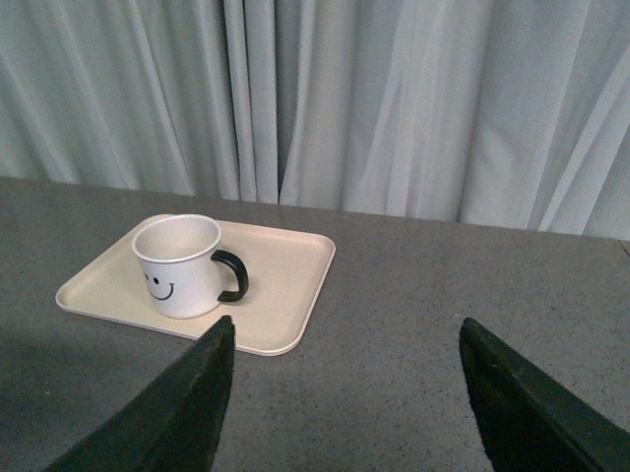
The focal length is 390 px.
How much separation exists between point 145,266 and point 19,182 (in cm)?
59.9

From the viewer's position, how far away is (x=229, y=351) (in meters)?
0.093

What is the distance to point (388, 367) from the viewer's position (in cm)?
38.2

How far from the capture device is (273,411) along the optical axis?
0.342 m

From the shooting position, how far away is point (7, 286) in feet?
1.633

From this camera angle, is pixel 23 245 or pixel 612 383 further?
pixel 23 245

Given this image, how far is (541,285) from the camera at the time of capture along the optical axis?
1.596 feet

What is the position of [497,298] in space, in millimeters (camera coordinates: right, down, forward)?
(217, 69, 465)

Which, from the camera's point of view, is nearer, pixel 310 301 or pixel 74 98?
pixel 310 301

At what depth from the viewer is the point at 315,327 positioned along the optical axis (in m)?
0.428

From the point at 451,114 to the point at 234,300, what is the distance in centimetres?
39.1

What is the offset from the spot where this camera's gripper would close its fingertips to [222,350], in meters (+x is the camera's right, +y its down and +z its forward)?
(-0.028, 0.002, -0.014)

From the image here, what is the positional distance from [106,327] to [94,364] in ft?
0.167

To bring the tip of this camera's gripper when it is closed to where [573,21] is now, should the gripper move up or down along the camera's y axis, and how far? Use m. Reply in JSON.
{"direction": "up", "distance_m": 0.260}

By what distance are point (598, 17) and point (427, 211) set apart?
31.6 centimetres

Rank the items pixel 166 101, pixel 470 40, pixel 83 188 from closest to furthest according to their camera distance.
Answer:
pixel 470 40 → pixel 166 101 → pixel 83 188

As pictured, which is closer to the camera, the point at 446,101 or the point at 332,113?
the point at 446,101

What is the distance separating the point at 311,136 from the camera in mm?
603

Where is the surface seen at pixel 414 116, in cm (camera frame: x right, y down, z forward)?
(13.6, -17.1, 53.6)

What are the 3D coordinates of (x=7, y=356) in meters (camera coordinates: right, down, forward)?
(-0.316, 0.119, 0.399)

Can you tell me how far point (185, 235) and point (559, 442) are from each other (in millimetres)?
447

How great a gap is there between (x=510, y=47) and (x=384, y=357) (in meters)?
0.390

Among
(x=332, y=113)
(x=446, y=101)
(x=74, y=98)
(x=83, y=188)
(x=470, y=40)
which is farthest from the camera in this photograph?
(x=83, y=188)

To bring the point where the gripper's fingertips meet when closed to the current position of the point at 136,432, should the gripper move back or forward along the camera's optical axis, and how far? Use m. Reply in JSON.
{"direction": "back", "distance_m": 0.039}

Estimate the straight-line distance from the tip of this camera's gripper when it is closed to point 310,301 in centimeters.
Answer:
36.6

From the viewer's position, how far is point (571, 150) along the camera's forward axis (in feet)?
1.654

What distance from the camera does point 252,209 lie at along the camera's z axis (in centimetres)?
67.2
